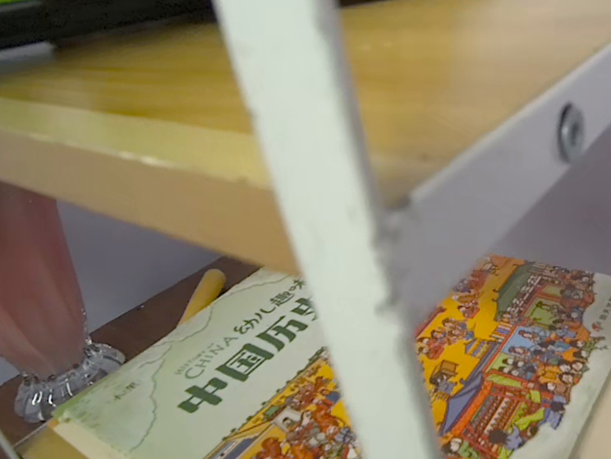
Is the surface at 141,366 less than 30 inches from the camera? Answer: Yes
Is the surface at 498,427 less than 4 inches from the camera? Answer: No
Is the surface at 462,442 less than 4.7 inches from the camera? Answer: No
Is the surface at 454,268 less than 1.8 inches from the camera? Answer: No
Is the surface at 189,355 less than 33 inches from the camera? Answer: Yes
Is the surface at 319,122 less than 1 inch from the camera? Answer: No
